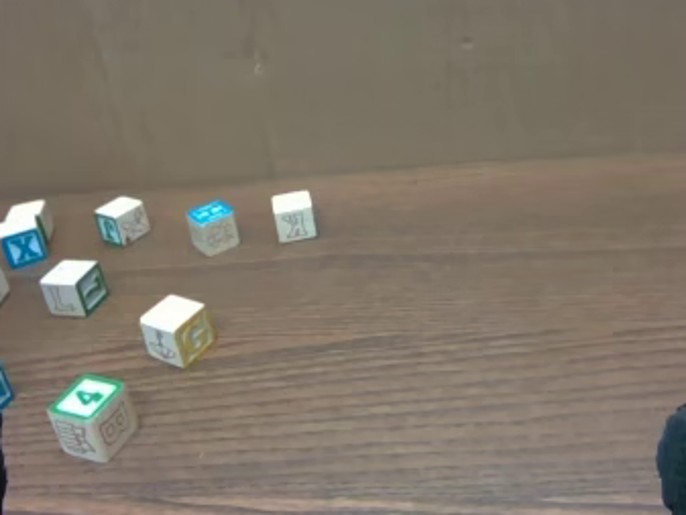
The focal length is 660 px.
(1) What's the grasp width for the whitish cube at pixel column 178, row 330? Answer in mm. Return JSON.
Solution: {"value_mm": 45}
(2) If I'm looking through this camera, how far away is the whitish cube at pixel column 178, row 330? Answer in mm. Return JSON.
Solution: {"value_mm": 394}
